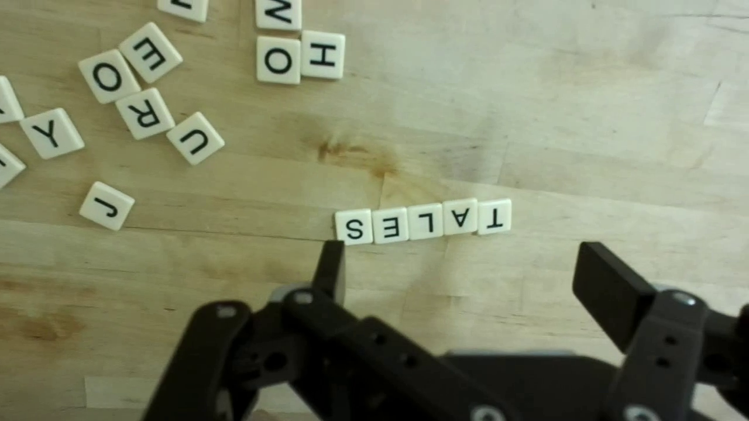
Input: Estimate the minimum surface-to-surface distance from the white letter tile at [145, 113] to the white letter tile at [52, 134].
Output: Around 22 mm.
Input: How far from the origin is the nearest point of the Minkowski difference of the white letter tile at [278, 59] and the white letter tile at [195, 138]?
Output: Around 31 mm.
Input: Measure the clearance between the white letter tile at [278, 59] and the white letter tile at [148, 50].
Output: Around 31 mm.
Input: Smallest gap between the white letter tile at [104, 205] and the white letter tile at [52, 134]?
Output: Around 17 mm.
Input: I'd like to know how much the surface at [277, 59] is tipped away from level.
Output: Around 1 degree.
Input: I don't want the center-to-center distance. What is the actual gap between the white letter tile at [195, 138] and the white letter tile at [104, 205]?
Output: Around 34 mm.
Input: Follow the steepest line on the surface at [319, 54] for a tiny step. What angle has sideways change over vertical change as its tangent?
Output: Around 89 degrees.
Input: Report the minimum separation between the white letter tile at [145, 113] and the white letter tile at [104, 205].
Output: Around 28 mm.
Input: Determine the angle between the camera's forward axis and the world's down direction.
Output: Around 23 degrees.
